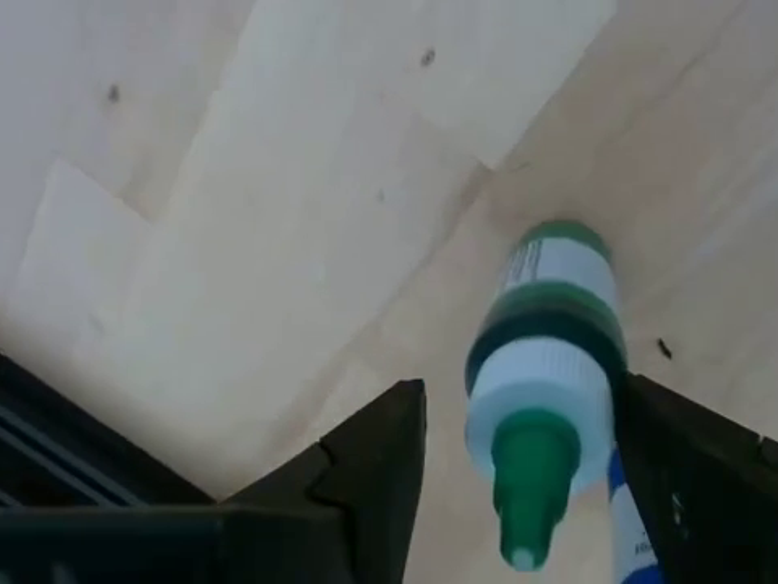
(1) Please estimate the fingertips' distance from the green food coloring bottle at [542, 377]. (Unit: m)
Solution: about 0.019 metres
